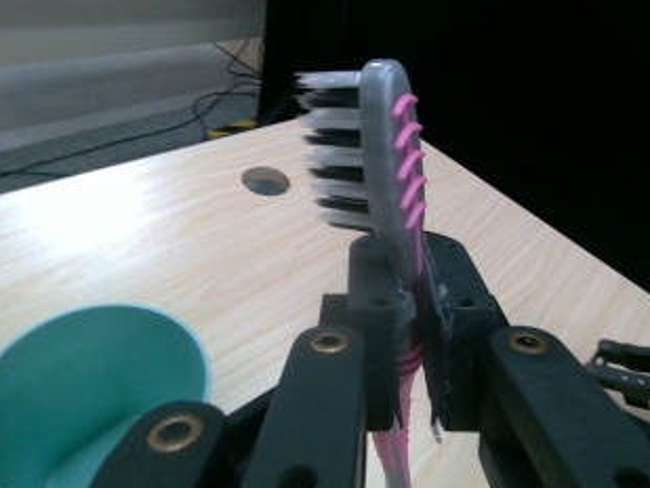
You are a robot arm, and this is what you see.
Query: What's the spatial distance between point (322,253) and point (32,350)? Use m.
Result: 0.252 m
Query: At what distance from the camera does point (322,253) appear? Use m.
Result: 0.421 m
Query: the depth at point (24,169)? Use m.
Result: 1.354 m
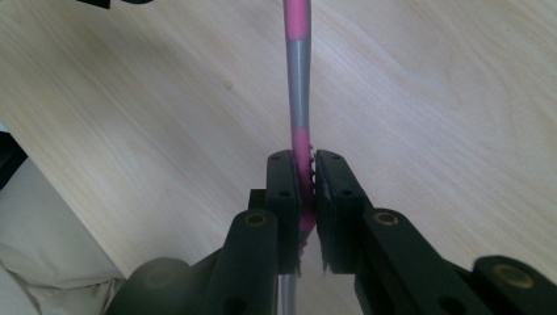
Query: What's the spatial distance between point (132,89) and point (330,95)? Use m.
Result: 0.139 m
Query: At what distance from the camera does point (414,152) appear? Use m.
Result: 0.167 m
Query: the depth at point (330,95)? Use m.
Result: 0.175 m
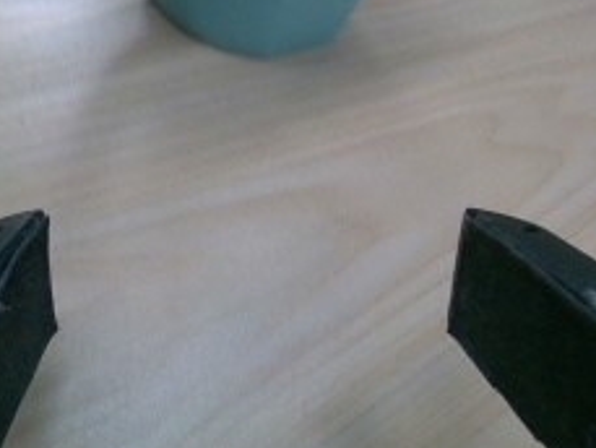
Query: What's the spatial distance between point (55,29) and point (118,186)? Use m.
Result: 0.059 m
Query: At what distance from the camera does point (206,204) appear? Use m.
Result: 0.143 m
Query: the depth at point (118,186)? Use m.
Result: 0.137 m
